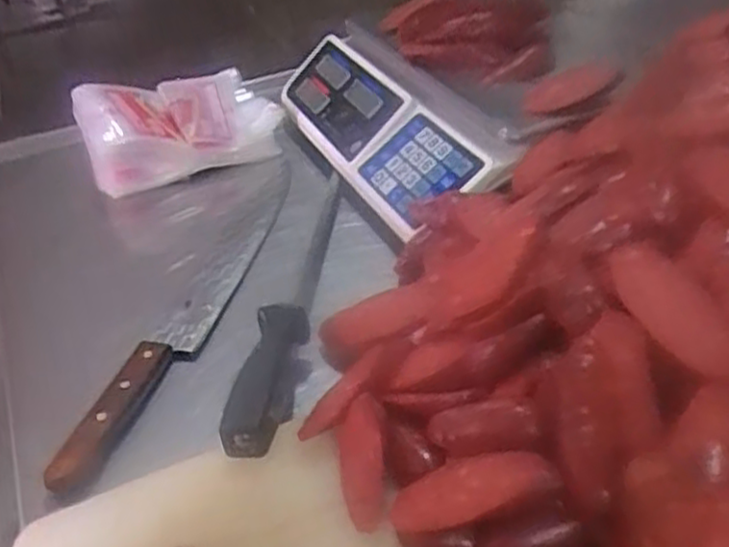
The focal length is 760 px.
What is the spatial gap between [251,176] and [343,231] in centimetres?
15.4

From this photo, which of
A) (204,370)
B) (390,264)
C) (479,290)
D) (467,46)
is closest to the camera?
(479,290)

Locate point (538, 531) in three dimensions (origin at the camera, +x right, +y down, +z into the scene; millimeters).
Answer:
(87, 128, 378)

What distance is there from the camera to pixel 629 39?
1.287m

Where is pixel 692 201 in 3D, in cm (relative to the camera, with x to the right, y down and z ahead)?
(19.5, -4.2, 44.9)

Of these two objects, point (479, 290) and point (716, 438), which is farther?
point (479, 290)

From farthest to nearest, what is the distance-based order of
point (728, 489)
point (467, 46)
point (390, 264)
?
point (467, 46) > point (390, 264) > point (728, 489)

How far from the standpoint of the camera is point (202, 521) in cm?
42.9

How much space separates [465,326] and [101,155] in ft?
1.448

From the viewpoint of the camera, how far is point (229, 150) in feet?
2.592

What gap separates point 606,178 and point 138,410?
0.359m

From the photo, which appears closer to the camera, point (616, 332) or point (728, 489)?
point (728, 489)

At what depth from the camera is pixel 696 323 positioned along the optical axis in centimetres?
39.2

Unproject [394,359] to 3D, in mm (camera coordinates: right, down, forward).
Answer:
(20, 57, 500)

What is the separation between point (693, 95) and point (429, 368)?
25.9cm

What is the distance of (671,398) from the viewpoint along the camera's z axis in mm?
377

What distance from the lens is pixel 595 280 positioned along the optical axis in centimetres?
42.9

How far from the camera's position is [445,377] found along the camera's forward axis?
0.468 meters

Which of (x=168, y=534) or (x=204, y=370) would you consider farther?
(x=204, y=370)

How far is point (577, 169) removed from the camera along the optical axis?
0.549 metres

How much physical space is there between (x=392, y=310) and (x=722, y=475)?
0.844 feet

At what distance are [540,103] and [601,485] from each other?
381 mm

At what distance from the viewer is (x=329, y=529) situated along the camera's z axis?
0.415m
